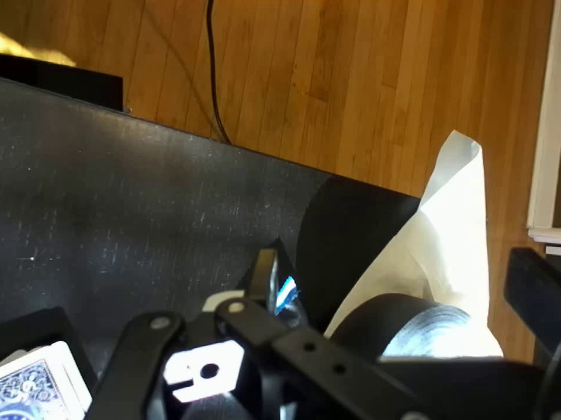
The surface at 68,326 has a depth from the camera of 228 mm.
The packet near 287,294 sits 277 mm from the camera.
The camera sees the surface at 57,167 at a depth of 223 mm.
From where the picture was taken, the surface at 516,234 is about 1673 mm away.
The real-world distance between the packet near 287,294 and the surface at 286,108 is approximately 908 mm.
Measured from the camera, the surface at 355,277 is 320 mm away.
